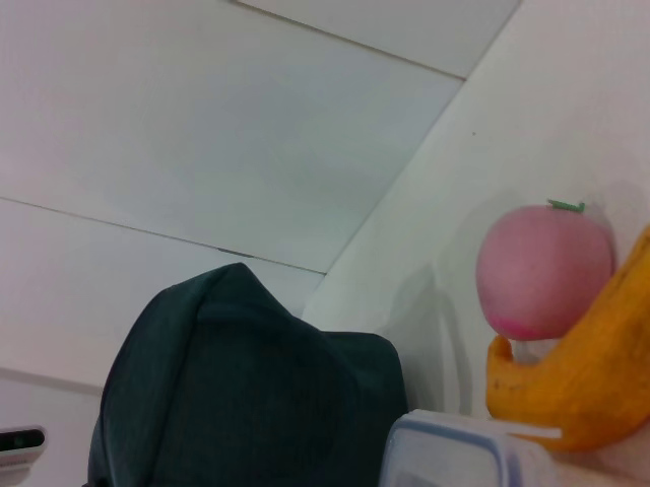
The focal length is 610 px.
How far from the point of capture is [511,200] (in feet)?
1.26

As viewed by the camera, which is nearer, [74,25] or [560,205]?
[560,205]

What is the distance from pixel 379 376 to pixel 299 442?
74mm

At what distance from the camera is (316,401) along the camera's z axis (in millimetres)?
357

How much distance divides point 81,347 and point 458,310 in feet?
2.65

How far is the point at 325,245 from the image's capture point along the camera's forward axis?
728 mm

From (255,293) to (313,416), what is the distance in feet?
0.27

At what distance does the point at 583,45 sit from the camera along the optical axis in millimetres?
353

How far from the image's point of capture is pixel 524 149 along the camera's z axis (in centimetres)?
38.5

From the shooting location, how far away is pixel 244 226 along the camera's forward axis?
69.6cm

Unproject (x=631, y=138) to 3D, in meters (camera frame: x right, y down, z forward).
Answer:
(0.140, -0.050, 0.290)

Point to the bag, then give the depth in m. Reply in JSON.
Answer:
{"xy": [244, 386], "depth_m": 0.346}

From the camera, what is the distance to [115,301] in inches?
34.40

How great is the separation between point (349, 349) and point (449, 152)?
19.2 cm

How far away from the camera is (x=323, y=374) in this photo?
14.41 inches

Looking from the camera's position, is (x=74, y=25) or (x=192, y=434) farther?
(x=74, y=25)

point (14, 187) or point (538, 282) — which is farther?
point (14, 187)

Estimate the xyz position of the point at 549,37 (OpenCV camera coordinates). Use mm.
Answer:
(138, -132, 393)
